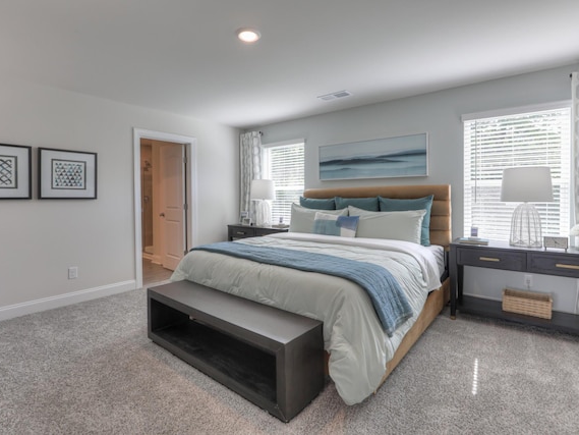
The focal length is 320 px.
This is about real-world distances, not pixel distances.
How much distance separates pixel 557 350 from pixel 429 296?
0.96m

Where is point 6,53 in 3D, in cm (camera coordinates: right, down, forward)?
(-234, -136, 268)

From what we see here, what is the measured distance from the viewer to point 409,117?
385 cm

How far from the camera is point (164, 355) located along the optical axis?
2.44 metres

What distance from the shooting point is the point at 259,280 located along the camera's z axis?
2.30 m

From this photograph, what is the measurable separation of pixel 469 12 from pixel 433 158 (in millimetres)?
1787

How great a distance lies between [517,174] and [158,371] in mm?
3333

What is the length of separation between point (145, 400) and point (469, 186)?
3.57 m

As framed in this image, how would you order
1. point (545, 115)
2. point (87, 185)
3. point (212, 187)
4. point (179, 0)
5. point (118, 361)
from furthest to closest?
point (212, 187) > point (87, 185) > point (545, 115) > point (118, 361) > point (179, 0)

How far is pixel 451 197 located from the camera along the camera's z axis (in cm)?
359

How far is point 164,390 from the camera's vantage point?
200 cm

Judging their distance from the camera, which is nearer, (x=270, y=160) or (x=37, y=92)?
(x=37, y=92)

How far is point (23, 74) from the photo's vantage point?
3.13 m

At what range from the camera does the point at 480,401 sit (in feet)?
6.02

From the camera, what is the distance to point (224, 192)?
17.6 feet

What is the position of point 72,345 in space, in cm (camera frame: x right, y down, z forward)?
(-176, 104, 262)

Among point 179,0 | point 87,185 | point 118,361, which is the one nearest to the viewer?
point 179,0

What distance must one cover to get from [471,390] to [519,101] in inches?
110

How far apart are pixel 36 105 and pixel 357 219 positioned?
3601 millimetres

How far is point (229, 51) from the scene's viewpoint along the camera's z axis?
268cm

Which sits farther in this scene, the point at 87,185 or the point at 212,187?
the point at 212,187

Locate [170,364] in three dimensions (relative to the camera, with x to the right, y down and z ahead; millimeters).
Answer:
(-857, 1057, 2310)

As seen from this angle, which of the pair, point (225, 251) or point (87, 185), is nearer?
point (225, 251)
